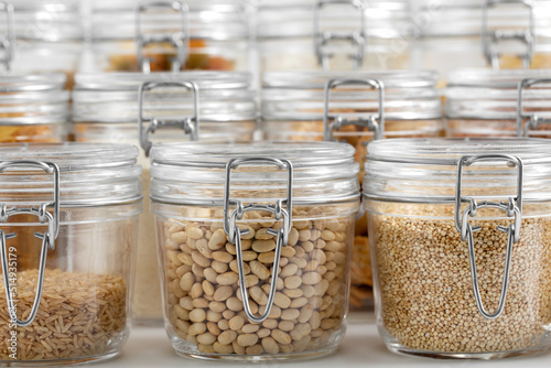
Tell me how wide the wire bail clasp at <255, 206> is. In m, please. Just the number. 0.032
Distance of the clear glass jar at <174, 109> relative to the wire bail clasp at <255, 206>? In m, please. Just the number. 0.131
What is the length of the glass jar lid at <252, 177> at its widest or tallest, whichever is longer? In m, please. Just the number. 0.103
How wide is the clear glass jar at <174, 109> where the fingers would close on it? In m, please. Just the number. 0.101
Longest side of the wire bail clasp at <255, 206> — how long? In m, please. Just the number. 0.079
